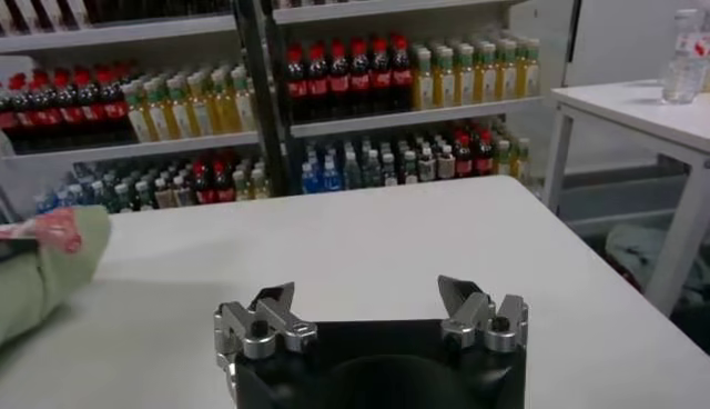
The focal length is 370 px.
Query: So how far is the point at (307, 102) from the point at (418, 246) (centimetres)? Just the number.
Result: 95
Query: I'd like to know the distance between the point at (559, 106) and the point at (559, 37). (in centimetres) Just the number.
Result: 23
Query: Between the point at (42, 296) and the point at (199, 191), what's the distance (centimetres)? Just the number.
Result: 104
Query: Please tell me the depth of the point at (199, 191) as seen from the camera. (in centimetres) Just the number.
Result: 135
Query: Quick one: the point at (418, 246) or the point at (559, 106), which is farther out from the camera?
Result: point at (559, 106)
Query: Give me the depth of the point at (691, 215). (in centimetres) Just the number.
Result: 73
Query: Does the point at (42, 296) fall at a range of less than 62 cm from the camera? Answer yes or no.
Result: Yes.
Query: Where along the depth axis is the point at (559, 37), counting from the camera (centimetres)? Just the number.
Result: 117
